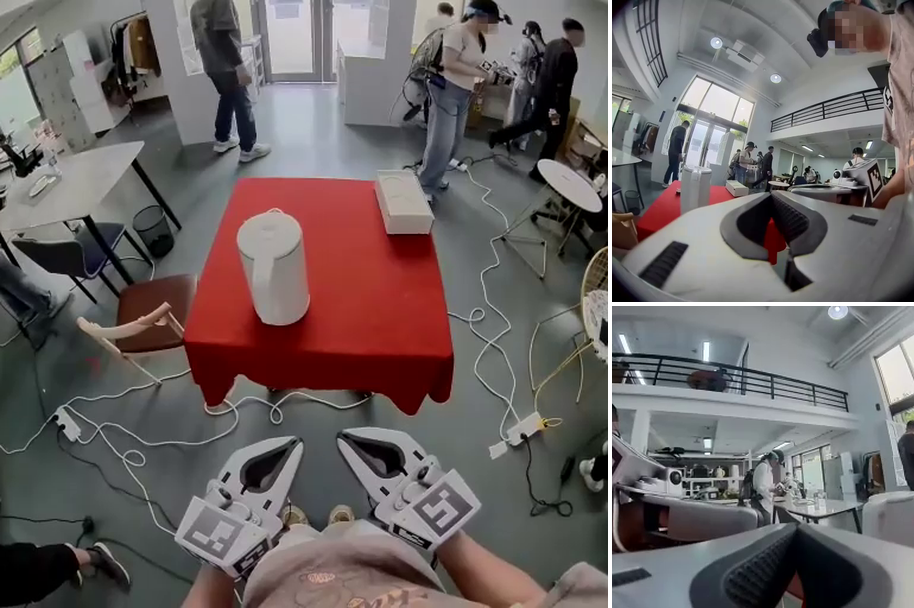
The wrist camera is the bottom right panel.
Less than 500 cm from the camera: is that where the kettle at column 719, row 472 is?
Yes
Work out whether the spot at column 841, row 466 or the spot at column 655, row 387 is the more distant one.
The spot at column 841, row 466
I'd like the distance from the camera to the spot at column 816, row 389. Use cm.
387 cm
